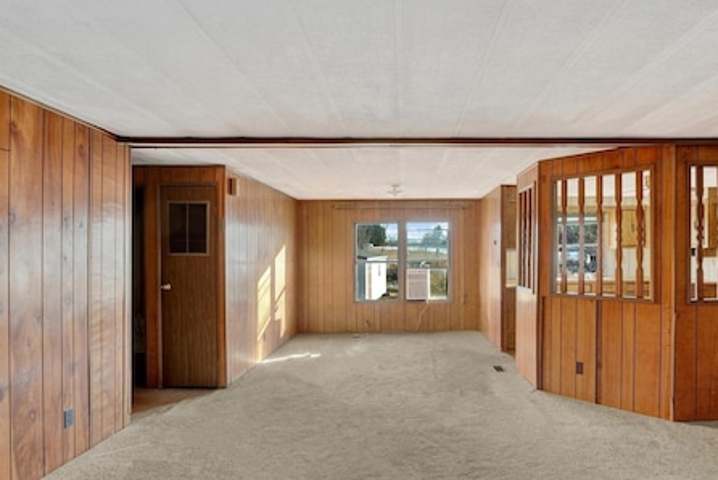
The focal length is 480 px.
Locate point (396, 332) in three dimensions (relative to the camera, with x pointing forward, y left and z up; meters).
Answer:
(8.01, -0.67, -1.57)

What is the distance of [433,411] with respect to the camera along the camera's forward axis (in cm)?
394

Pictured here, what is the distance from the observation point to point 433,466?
2.89 m

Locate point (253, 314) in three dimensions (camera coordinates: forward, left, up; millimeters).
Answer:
(6011, 1257, -927)

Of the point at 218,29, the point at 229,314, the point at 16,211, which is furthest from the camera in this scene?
the point at 229,314

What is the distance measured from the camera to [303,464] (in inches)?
119

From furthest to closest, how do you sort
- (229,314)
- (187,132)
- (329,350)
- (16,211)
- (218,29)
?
1. (329,350)
2. (229,314)
3. (187,132)
4. (16,211)
5. (218,29)

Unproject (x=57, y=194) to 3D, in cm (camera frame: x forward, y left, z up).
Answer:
(330, 189, 28)

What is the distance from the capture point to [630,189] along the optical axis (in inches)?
247

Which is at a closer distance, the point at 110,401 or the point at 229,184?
the point at 110,401

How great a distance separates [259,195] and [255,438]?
3.53 meters

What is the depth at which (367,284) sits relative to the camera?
8313 mm

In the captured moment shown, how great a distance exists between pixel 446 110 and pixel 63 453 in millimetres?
3271

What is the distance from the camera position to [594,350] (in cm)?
403

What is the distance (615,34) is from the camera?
1878 millimetres

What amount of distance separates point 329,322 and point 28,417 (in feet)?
17.9

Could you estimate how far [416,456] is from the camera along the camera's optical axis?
305 centimetres

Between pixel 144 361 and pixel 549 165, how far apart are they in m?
4.69

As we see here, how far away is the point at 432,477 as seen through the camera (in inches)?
108

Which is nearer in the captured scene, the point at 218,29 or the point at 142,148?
the point at 218,29

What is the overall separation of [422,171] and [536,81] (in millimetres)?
2939

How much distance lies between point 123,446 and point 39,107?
7.49ft

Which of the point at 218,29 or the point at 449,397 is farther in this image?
the point at 449,397
